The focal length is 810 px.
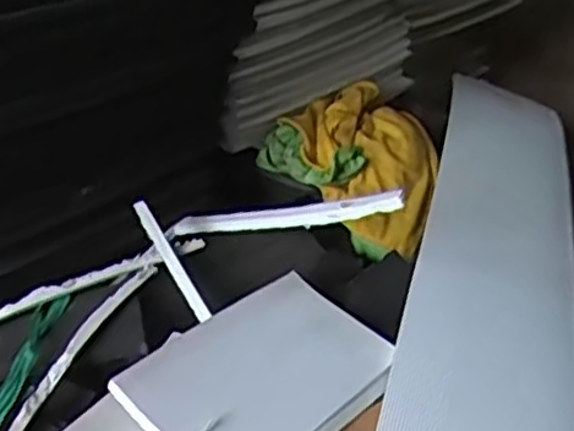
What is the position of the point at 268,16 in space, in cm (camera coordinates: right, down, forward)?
(-1.9, -20.7, 84.3)

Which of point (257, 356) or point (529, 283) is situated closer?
point (257, 356)

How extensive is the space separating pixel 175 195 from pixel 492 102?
1.528 feet

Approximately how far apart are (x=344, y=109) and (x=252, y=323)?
294mm

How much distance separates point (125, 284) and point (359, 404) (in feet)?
0.755

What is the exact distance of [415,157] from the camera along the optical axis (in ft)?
3.009

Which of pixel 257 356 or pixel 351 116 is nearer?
pixel 257 356

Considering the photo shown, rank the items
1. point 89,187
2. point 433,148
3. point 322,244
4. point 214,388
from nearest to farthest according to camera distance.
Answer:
point 214,388 → point 89,187 → point 322,244 → point 433,148

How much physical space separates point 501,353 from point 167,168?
35.6 cm

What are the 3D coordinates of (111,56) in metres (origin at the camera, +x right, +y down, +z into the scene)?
(-0.143, -0.129, 0.658)

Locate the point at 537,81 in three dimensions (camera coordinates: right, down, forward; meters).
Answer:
(0.448, -0.239, 1.466)

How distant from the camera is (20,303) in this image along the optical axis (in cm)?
68.3

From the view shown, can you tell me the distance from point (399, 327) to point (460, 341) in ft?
0.178

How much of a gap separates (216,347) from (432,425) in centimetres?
19.0

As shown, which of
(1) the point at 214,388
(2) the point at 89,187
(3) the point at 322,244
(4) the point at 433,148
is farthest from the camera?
(4) the point at 433,148

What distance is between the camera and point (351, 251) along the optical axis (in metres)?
0.866

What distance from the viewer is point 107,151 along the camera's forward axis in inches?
28.75

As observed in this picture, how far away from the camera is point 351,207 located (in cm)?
66.6

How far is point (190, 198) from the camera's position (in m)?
0.844

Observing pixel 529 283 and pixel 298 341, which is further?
pixel 529 283

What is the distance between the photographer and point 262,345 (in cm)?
70.1

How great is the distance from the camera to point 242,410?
65.5 centimetres

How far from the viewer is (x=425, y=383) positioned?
68.7cm
